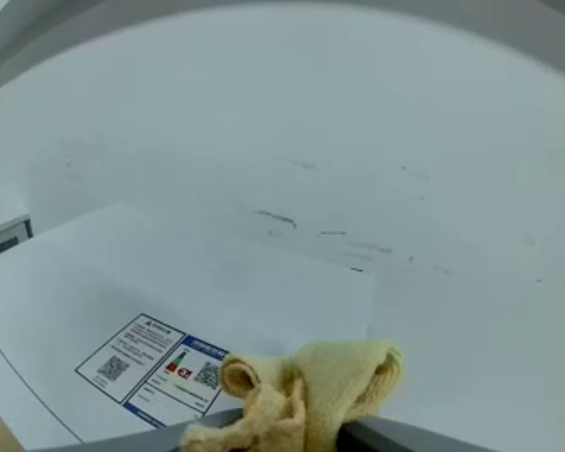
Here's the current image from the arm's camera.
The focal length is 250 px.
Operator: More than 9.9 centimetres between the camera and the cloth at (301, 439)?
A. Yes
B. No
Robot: B
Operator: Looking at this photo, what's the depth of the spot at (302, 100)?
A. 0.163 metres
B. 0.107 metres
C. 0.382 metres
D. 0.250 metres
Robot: C
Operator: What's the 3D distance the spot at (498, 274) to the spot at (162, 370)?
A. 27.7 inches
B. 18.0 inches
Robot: B
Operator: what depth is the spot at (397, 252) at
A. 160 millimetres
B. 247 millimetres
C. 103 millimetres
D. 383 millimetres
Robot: D
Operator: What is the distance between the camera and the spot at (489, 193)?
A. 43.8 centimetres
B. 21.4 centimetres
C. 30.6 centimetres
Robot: C
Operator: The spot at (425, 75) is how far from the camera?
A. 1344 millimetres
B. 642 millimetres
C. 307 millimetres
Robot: C
